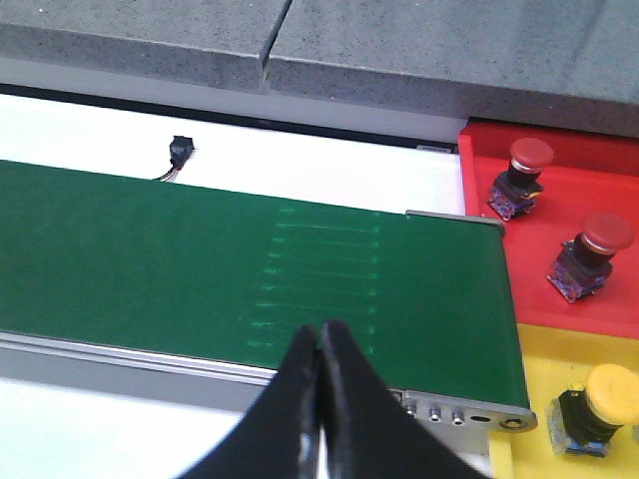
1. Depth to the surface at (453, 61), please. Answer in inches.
approx. 20.0 in
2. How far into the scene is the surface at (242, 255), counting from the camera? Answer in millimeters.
approx. 355 mm
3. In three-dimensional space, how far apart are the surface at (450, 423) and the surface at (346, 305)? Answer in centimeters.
approx. 9.5 cm
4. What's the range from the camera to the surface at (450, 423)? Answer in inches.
approx. 11.8 in
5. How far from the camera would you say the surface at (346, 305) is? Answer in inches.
approx. 13.1 in
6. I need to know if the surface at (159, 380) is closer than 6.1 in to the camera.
no
